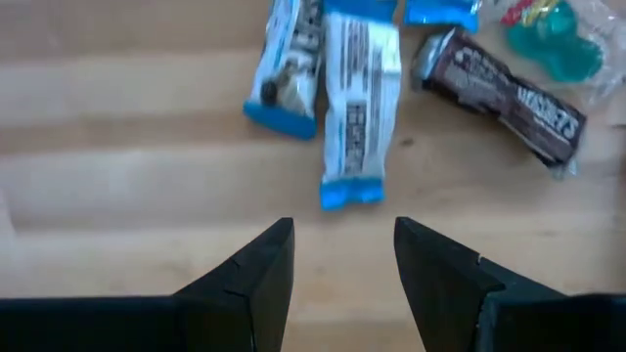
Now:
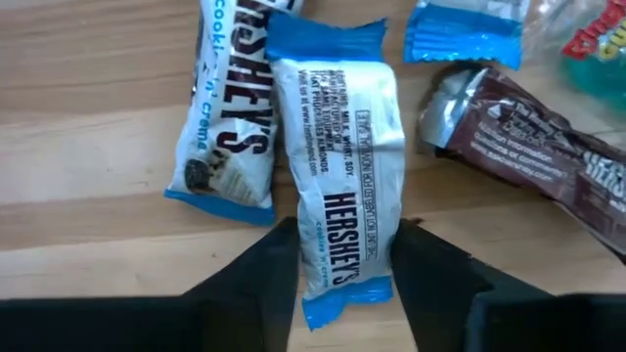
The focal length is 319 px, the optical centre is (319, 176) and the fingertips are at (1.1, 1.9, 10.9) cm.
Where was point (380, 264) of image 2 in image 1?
[377, 164]
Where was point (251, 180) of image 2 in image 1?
[303, 96]
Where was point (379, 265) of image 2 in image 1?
[376, 165]
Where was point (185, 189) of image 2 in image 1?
[259, 101]
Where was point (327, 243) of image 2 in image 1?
[344, 139]
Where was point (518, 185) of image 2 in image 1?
[476, 107]
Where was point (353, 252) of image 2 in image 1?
[361, 149]
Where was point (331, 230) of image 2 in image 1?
[348, 130]
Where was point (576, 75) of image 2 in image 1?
[513, 40]
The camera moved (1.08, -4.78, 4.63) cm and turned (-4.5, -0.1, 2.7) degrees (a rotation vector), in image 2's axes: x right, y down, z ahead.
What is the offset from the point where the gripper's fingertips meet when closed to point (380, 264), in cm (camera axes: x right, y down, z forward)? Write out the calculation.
Same point in image 1: (377, 164)
Lens distortion: small
Without the rotation = (377, 164) rotated by (4.5, 0.1, -2.7) degrees = (377, 136)
Shift in y = 136 − 264 = -128 px
Pixels from centre = 136 − 176 = -40 px
Depth = (focal length × move down − pixels from centre × move ahead) / shift = (319 × (-4.78) − (-40) × 4.63) / (-128) = (-1524.82 − (-185.2)) / (-128) = -1339.62 / (-128) = 10.5 cm
Right of the camera = (x − centre x) × depth / focal length = (380 − 319) × 10.5 / 319 = 2.0 cm
Down from the camera = (y − centre y) × depth / focal length = (264 − 176) × 10.5 / 319 = 2.9 cm
Offset = (right, down, depth) − fingertips = (2.0, 2.9, 10.5) − (1.1, 1.9, 10.9) = (0.9, 1.0, -0.4) cm
Between the fingers? yes
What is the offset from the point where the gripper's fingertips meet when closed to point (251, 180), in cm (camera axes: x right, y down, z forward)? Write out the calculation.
Same point in image 1: (303, 96)
Lens distortion: small
Without the rotation = (303, 96) rotated by (4.5, 0.1, -2.7) degrees = (299, 70)
Shift in y = 70 − 180 = -110 px
Pixels from centre = 70 − 176 = -106 px
Depth = (focal length × move down − pixels from centre × move ahead) / shift = (319 × (-4.78) − (-106) × 4.63) / (-110) = (-1524.82 − (-490.78)) / (-110) = -1034.04 / (-110) = 9.4 cm
Right of the camera = (x − centre x) × depth / focal length = (251 − 319) × 9.4 / 319 = -2.0 cm
Down from the camera = (y − centre y) × depth / focal length = (180 − 176) × 9.4 / 319 = 0.1 cm
Offset = (right, down, depth) − fingertips = (-2.0, 0.1, 9.4) − (1.1, 1.9, 10.9) = (-3.1, -1.8, -1.5) cm
Between the fingers? no
